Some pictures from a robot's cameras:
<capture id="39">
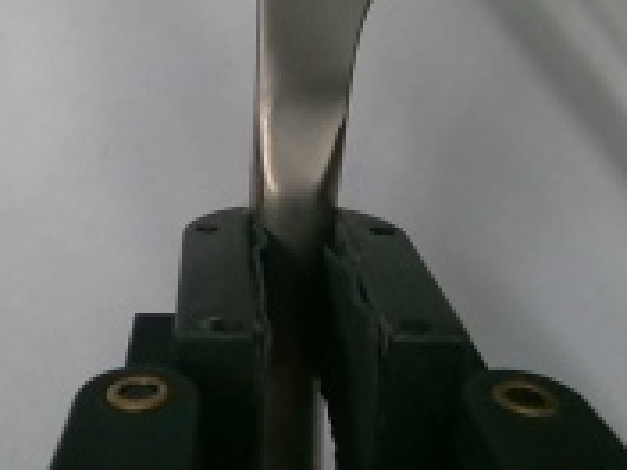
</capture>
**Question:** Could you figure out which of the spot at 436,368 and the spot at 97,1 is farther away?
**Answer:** The spot at 97,1

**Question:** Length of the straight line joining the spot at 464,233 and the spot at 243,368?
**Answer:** 8.8 cm

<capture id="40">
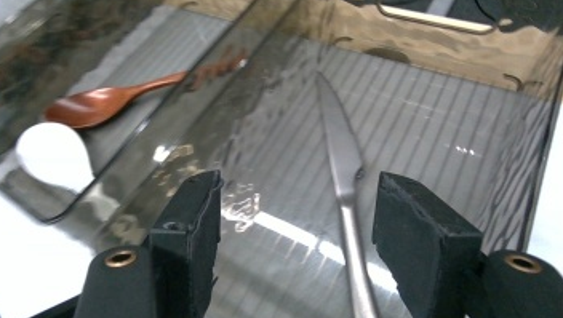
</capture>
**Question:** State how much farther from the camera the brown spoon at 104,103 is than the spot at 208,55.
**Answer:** 7.8 cm

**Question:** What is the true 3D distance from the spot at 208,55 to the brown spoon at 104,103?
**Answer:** 13.1 cm

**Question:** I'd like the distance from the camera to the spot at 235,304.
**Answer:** 20.0 cm

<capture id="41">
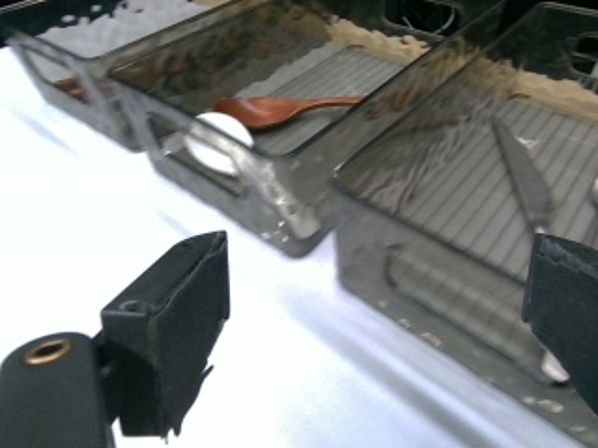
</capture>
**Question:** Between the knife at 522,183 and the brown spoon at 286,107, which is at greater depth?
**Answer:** The brown spoon

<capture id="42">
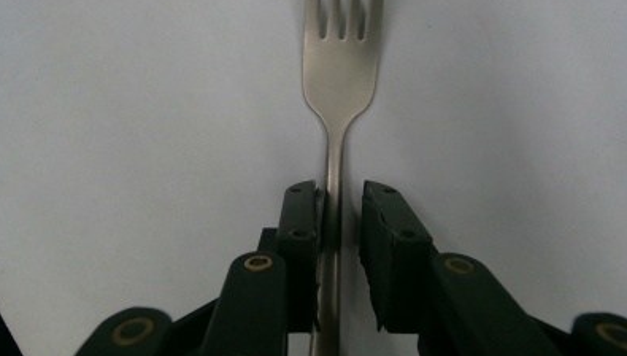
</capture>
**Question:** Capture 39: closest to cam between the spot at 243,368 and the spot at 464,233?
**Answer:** The spot at 243,368

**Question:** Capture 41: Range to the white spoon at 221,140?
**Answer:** 20.8 cm

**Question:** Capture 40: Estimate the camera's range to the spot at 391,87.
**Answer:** 27.9 cm

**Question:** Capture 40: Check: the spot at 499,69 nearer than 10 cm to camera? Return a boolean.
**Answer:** False

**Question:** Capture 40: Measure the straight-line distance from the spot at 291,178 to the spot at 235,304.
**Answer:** 9.0 cm

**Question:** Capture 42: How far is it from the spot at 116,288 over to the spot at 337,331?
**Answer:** 7.5 cm

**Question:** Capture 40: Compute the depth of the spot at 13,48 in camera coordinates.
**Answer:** 26.4 cm

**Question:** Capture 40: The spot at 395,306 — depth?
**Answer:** 19.1 cm

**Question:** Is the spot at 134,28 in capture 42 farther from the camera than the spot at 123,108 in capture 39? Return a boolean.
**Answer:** False

